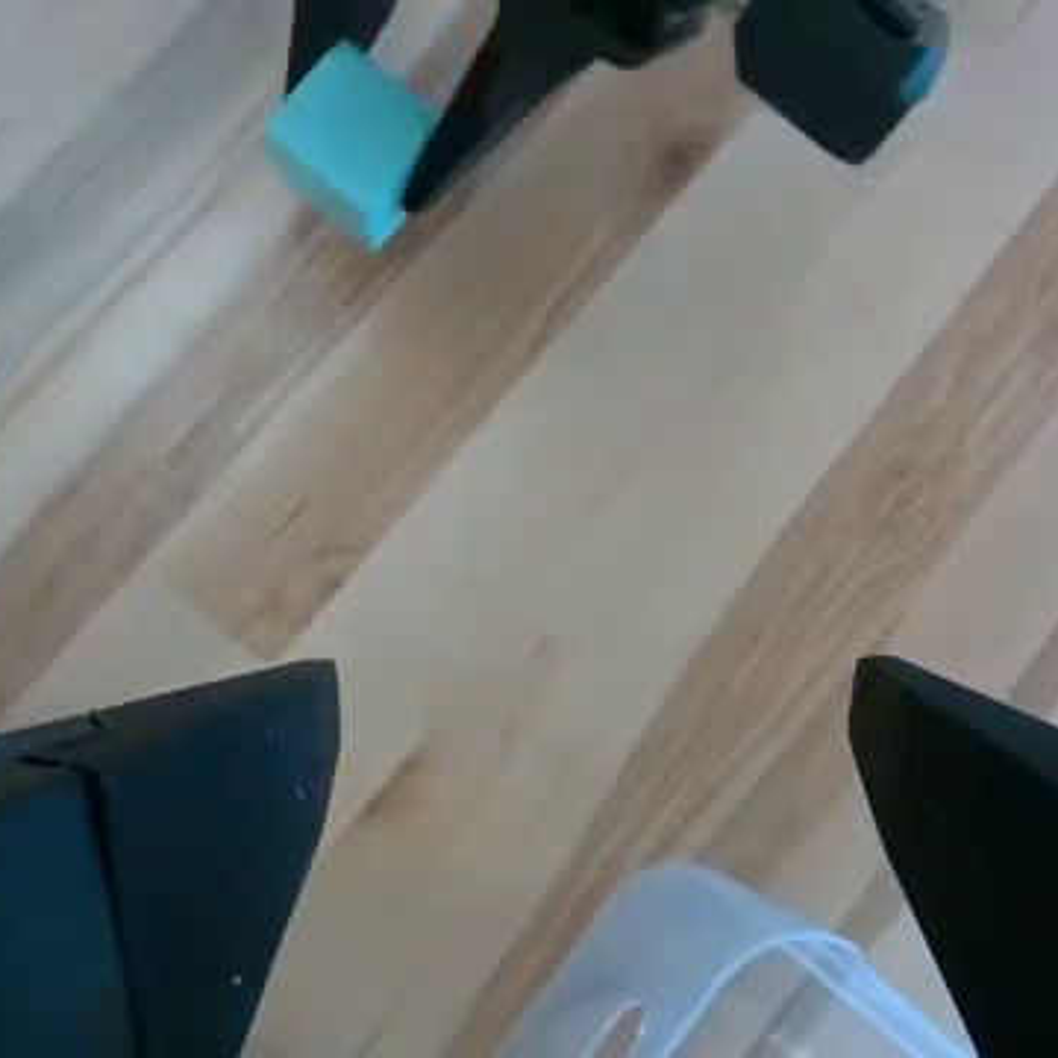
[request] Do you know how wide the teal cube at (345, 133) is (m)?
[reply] Something like 0.031m.
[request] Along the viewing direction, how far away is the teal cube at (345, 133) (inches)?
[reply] I'd estimate 8.7in.
